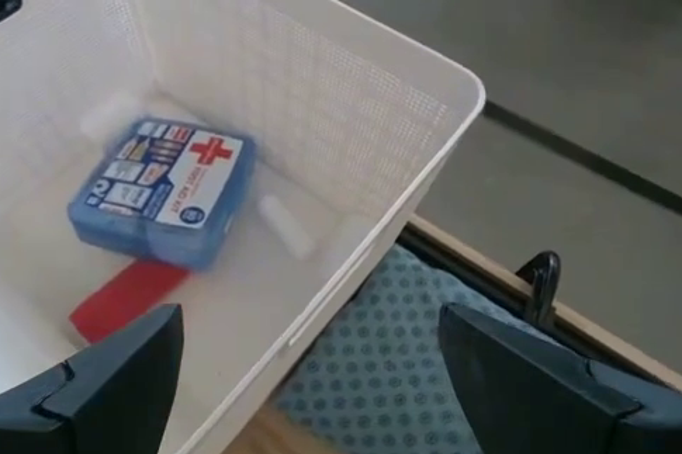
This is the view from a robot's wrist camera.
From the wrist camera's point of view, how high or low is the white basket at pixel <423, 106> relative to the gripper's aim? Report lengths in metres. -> 0.041 metres up
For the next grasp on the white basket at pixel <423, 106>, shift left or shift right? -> Right
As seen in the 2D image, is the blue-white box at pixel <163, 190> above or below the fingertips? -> Above
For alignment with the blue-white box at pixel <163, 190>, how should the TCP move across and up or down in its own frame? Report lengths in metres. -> 0.119 metres left, 0.038 metres down
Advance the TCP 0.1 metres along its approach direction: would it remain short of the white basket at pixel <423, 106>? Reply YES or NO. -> YES
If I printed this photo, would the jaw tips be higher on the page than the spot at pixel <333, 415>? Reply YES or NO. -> YES
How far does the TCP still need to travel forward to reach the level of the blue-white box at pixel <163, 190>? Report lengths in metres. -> Approximately 0.319 metres
